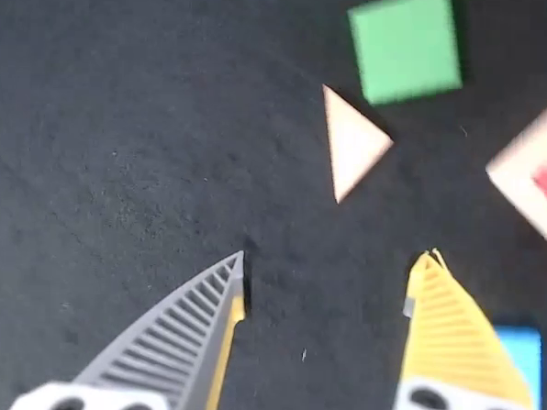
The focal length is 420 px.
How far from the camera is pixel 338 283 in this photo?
0.198 meters

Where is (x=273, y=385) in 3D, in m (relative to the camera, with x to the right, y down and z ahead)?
(0.000, 0.094, 0.218)

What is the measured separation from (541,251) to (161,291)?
0.183m

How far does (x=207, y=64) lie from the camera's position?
20.1cm

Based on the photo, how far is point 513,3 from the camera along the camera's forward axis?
0.157 m

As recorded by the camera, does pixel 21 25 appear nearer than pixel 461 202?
No

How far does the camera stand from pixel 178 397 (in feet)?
0.252

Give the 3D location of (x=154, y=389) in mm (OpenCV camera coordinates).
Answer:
(-22, 34, 78)

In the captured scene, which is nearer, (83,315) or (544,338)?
(544,338)

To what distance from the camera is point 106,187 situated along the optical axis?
23.2 cm

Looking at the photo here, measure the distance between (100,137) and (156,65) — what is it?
2.04 inches

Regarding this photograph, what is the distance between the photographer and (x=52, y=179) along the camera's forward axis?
24.3 centimetres

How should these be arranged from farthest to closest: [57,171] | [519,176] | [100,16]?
[57,171]
[100,16]
[519,176]

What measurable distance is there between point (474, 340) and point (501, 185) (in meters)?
0.096

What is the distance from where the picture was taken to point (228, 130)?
7.99 inches

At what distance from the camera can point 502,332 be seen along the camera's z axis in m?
0.177

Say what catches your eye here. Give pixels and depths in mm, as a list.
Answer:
- green square [407,44]: 162 mm
- small peach wooden triangle [353,145]: 184 mm

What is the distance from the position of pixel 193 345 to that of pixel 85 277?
18.3cm
